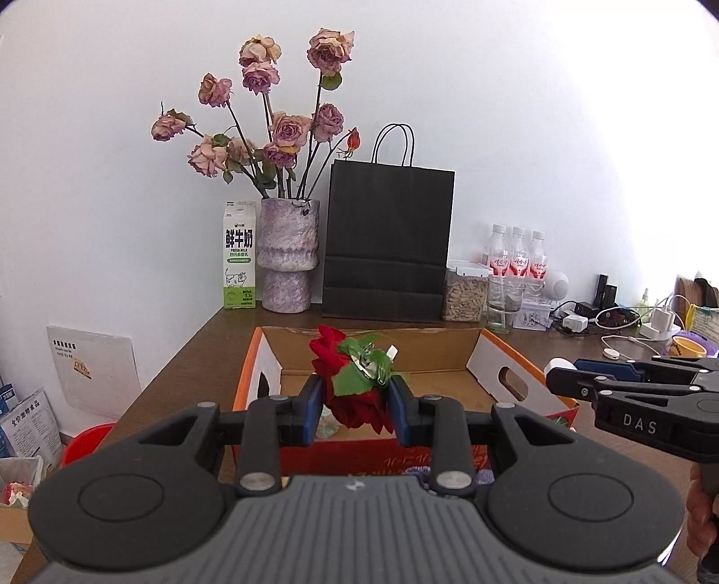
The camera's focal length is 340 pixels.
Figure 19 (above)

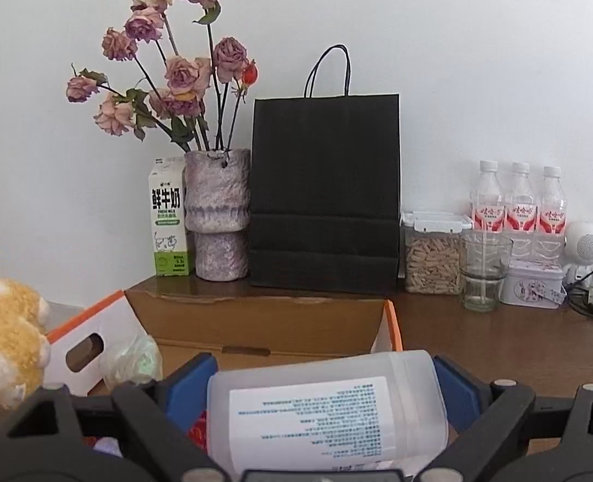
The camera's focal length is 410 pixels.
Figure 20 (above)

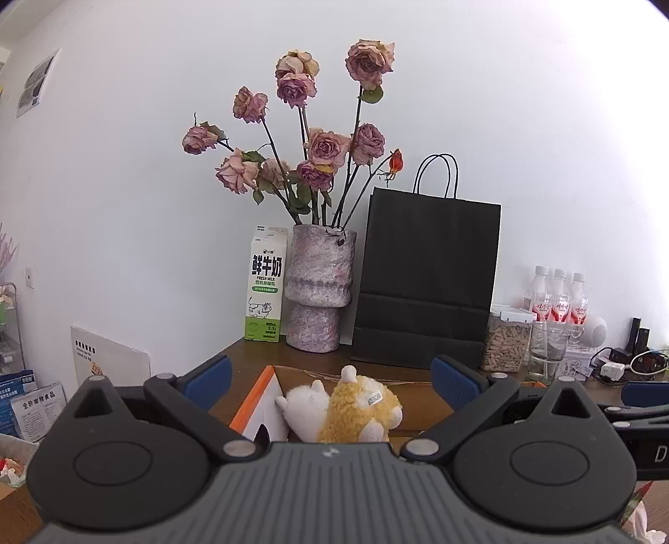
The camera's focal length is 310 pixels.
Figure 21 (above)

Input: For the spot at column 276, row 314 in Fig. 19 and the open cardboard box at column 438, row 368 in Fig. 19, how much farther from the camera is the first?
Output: Roughly 20 centimetres
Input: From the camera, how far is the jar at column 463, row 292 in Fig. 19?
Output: Roughly 72 centimetres
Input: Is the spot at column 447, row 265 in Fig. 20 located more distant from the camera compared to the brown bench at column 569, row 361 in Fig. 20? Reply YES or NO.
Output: YES
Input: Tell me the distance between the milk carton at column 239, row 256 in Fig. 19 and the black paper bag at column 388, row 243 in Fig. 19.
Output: Roughly 32 centimetres
